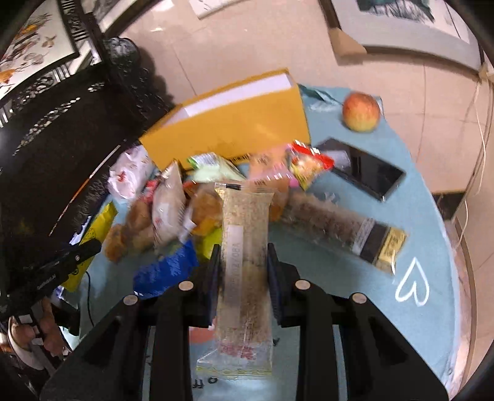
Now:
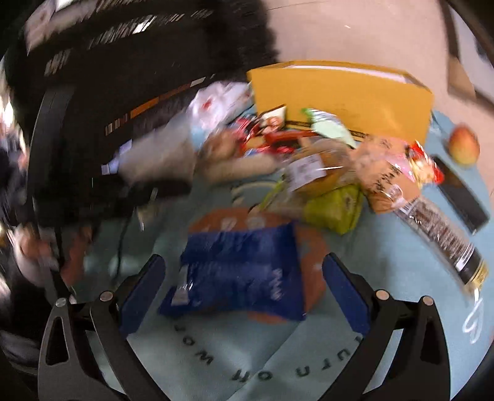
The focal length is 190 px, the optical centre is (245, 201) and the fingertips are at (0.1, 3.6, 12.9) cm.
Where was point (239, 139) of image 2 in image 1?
[150, 204]
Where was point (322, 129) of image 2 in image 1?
[199, 176]
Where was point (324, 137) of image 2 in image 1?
[202, 183]
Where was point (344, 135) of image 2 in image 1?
[219, 173]
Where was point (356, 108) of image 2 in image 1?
[231, 136]
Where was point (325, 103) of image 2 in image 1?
[205, 144]
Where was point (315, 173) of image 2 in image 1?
[190, 225]
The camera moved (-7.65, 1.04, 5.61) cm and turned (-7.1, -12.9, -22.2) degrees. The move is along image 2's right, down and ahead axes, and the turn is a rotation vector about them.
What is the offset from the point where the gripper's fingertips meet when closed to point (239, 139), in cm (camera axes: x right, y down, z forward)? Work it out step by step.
Same point in image 1: (150, 204)
Lens distortion: too large to triangulate
Estimated depth ≈ 30.5 cm
Right of the camera ≈ -0.9 cm
Down from the camera ≈ -10.3 cm
Offset = (right, down, depth) − fingertips = (-0.9, -10.3, 30.5) − (0.1, 3.6, 12.9) = (-1.0, -13.9, 17.6) cm
Is that point where the fingertips would close? no
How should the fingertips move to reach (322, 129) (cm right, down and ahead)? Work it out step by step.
Same point in image 1: (199, 176)
Lens distortion: too large to triangulate
Estimated depth ≈ 21.2 cm
Right of the camera ≈ 9.7 cm
Down from the camera ≈ -9.1 cm
Offset = (right, down, depth) − fingertips = (9.7, -9.1, 21.2) − (0.1, 3.6, 12.9) = (9.6, -12.7, 8.3) cm
Is that point where the fingertips would close? no
